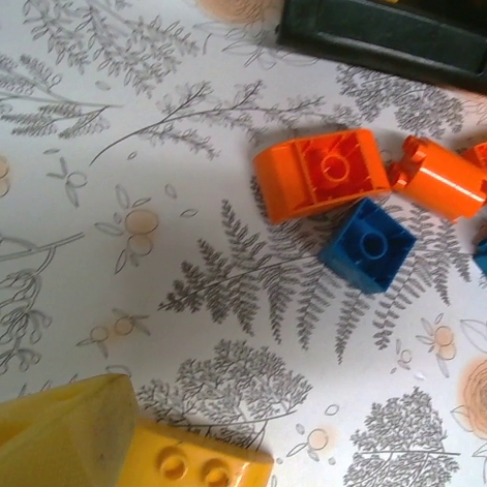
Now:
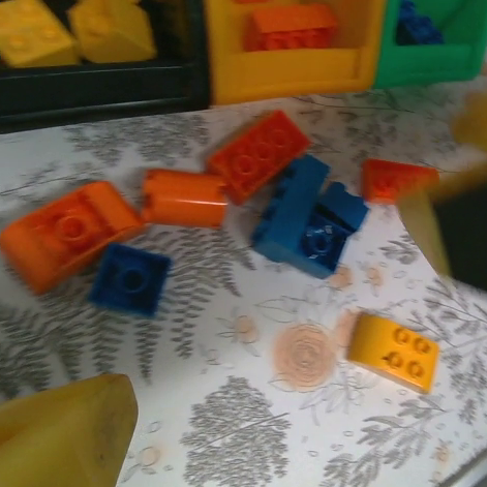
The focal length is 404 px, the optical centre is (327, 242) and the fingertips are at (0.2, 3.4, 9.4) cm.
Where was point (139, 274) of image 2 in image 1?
[381, 241]
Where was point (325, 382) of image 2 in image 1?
out of view
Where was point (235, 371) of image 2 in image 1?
[422, 384]
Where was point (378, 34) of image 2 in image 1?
out of view
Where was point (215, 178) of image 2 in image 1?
[479, 169]
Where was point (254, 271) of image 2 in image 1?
[468, 283]
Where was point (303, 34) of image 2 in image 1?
out of view
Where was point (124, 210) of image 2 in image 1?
[382, 169]
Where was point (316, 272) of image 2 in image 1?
out of view
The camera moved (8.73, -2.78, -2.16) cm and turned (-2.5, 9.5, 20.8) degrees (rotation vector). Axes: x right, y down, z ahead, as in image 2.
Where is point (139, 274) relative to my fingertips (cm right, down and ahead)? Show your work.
Same point in image 1: (381, 241)
Lens distortion: small
With the camera's turn undone = (381, 241) rotated by (2.5, -9.5, -20.8) degrees = (308, 217)
Parallax in x = 308 - 139 = 169 px
Pixels from centre = 308 - 327 = -19 px
Depth = (focal length * move right - pixels from centre * move ahead) / parallax = (404 * 8.73 - (-19) * (-2.16)) / 169 = (3526.92 - 41.04) / 169 = 3485.88 / 169 = 20.6 cm
Right of the camera = (x - centre x) * depth / focal length = (139 - 327) * 20.6 / 404 = -9.6 cm
Down from the camera = (y - centre y) * depth / focal length = (274 - 242) * 20.6 / 404 = 1.6 cm
Offset = (right, down, depth) - fingertips = (-9.6, 1.6, 20.6) - (0.2, 3.4, 9.4) = (-9.8, -1.8, 11.2) cm
Between the fingers? no
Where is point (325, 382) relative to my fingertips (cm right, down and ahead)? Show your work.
Same point in image 1: out of view, so can't triangulate
Depth by eye: about 25.1 cm
Right of the camera = (x - centre x) * depth / focal length = (325 - 327) * 25.1 / 404 = -0.1 cm
Down from the camera = (y - centre y) * depth / focal length = (382 - 242) * 25.1 / 404 = 8.7 cm
Offset = (right, down, depth) - fingertips = (-0.1, 8.7, 25.1) - (0.2, 3.4, 9.4) = (-0.3, 5.3, 15.7) cm
Between the fingers? no
